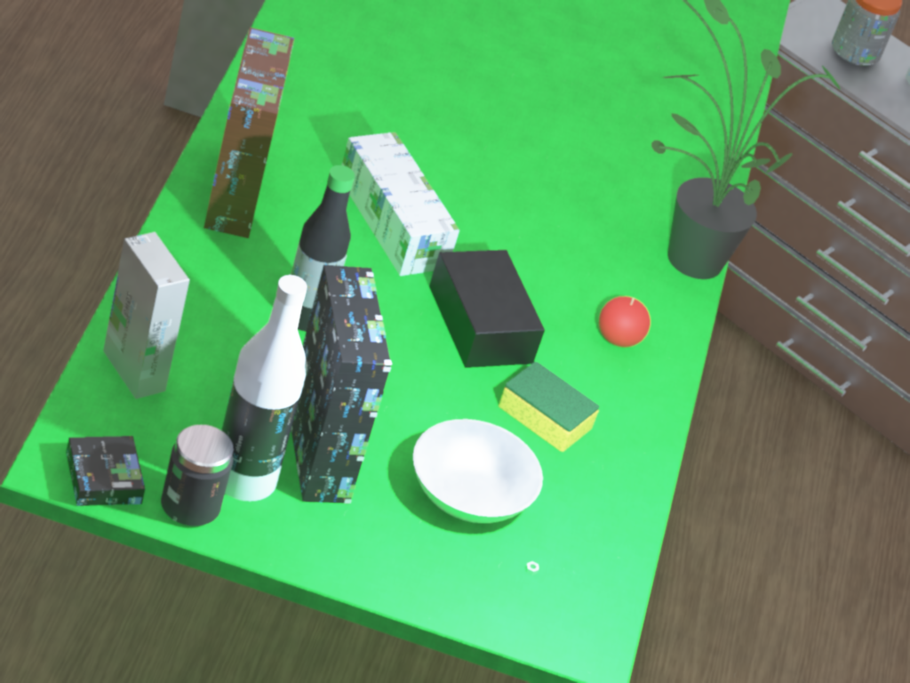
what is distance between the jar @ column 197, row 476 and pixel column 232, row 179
The distance is about 52 centimetres.

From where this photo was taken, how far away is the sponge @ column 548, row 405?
302 centimetres from the camera.

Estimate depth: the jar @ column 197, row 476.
274 centimetres from the camera.

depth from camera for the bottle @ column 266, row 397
I'd say 273 centimetres.

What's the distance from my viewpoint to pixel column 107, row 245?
420 centimetres or so.

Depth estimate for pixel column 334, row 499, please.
The camera is 287 centimetres from pixel column 334, row 499.

